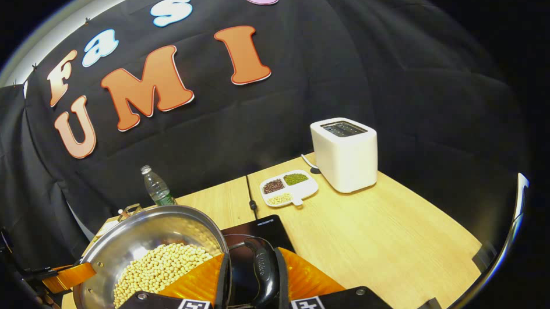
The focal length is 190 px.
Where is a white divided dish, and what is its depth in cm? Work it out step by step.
Pixel: (291, 187)
Endpoints: (263, 199), (315, 181)
Apparent size = sqrt((315 - 263)^2 + (199 - 181)^2) = 55 px
Real size ≈ 16.8 cm
Distance = focal length * real size / apparent size = 190 * 16.8 / 55 = 58.0 cm
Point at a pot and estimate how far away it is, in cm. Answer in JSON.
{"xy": [148, 241], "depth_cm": 25.5}
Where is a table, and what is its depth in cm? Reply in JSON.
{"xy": [387, 235], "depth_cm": 26.4}
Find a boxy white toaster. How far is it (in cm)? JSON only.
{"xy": [344, 153], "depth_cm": 37.6}
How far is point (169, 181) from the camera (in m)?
0.804
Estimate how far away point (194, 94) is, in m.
0.663
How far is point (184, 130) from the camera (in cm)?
72.0
